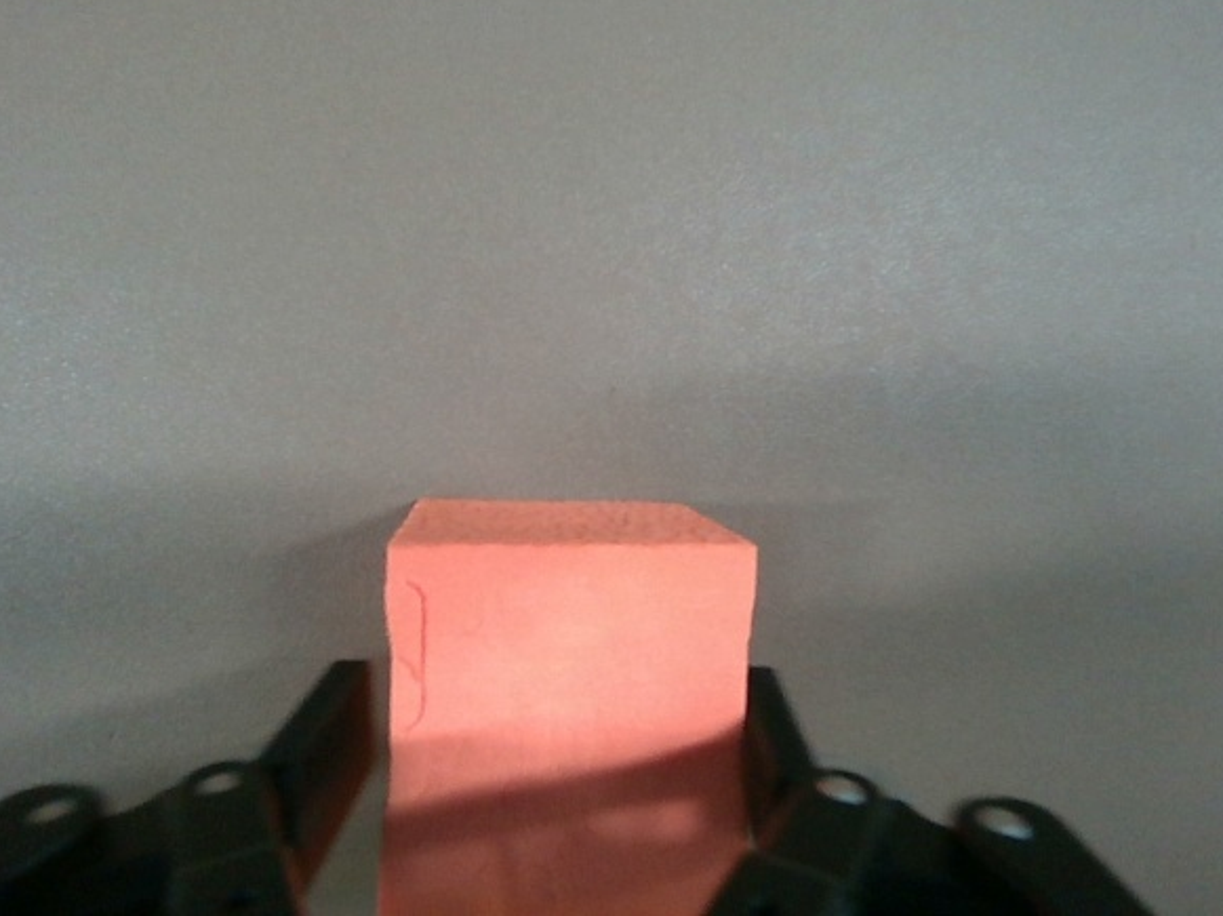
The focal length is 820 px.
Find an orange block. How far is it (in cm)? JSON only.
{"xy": [571, 632], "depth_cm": 12.5}
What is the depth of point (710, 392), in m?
0.186
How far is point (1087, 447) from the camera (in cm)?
19.9
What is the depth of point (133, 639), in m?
0.170
